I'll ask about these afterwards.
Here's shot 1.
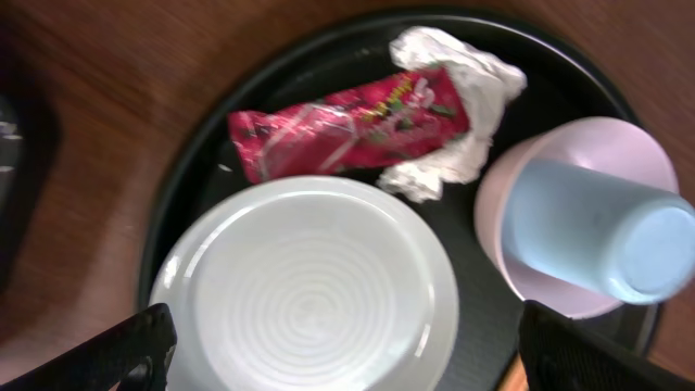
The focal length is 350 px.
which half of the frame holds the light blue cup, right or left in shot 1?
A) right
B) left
A
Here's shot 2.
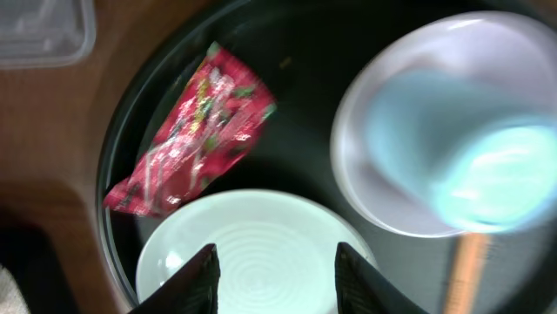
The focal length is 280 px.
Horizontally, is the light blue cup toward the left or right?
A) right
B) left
A
